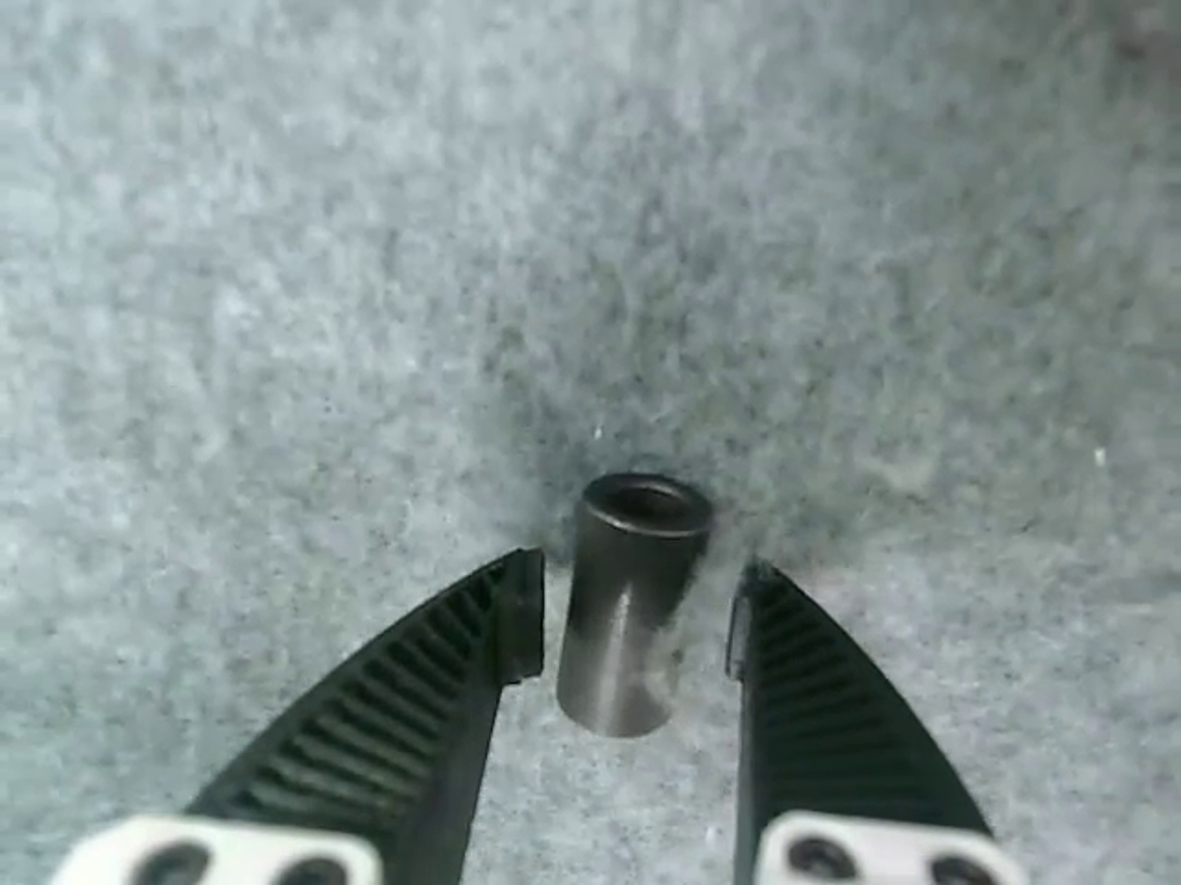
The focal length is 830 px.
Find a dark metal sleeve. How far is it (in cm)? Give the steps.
Position in the image: (630, 625)
Edges: (596, 733), (654, 474)
Size in pixels = √((654 - 596)² + (733 - 474)²) = 265 px
True size ≈ 3.9 cm
Depth = focal length · true size / size in pixels = 830 · 3.9 / 265 = 12.2 cm
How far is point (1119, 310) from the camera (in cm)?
10.8
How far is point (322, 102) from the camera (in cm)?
10.2
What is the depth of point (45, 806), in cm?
14.9
